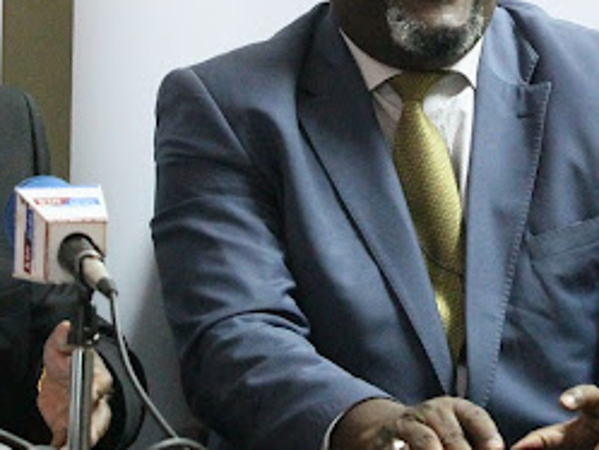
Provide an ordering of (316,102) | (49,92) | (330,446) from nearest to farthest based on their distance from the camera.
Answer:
(330,446) < (316,102) < (49,92)

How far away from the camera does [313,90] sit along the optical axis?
11.8ft

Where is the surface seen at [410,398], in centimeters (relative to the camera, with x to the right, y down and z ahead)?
(17, 27, 346)

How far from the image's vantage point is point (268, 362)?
324 cm

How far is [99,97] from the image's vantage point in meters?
3.94

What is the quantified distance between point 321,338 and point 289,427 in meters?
0.39

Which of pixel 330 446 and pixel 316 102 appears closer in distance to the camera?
pixel 330 446

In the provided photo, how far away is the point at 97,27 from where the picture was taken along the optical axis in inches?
155

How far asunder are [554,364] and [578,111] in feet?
1.41

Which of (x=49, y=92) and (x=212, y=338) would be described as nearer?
(x=212, y=338)

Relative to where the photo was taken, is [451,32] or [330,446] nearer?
[330,446]

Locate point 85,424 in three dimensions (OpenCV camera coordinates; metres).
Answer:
(-0.22, 0.20, 2.26)

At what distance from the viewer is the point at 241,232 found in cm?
348

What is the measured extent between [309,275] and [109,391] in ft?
2.13

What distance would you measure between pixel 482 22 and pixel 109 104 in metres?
0.71

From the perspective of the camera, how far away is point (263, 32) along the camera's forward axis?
399 cm

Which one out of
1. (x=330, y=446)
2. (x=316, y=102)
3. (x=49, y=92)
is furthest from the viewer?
(x=49, y=92)

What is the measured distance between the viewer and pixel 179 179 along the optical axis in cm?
357

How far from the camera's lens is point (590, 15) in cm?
405

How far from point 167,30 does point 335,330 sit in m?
0.78

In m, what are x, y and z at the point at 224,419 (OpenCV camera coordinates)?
(-0.11, 0.29, 3.28)

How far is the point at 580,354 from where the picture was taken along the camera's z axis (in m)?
3.52

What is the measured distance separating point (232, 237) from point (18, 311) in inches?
14.5
